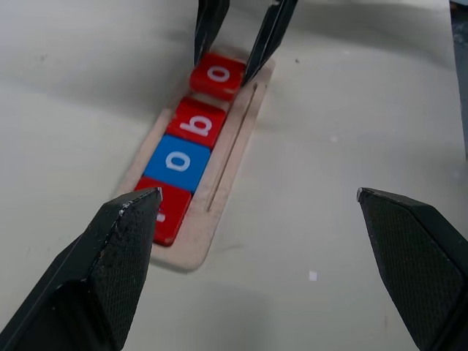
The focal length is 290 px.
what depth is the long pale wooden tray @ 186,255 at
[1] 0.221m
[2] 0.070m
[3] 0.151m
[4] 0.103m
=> 3
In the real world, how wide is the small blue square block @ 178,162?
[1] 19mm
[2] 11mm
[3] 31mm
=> 3
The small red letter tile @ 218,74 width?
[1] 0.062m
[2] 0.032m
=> 2
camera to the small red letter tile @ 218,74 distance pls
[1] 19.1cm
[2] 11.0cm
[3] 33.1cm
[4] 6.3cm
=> 1
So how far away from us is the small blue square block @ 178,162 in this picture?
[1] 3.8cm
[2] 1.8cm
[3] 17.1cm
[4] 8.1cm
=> 3
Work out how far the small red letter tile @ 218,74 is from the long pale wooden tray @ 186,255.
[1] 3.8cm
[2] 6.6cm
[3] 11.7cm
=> 3
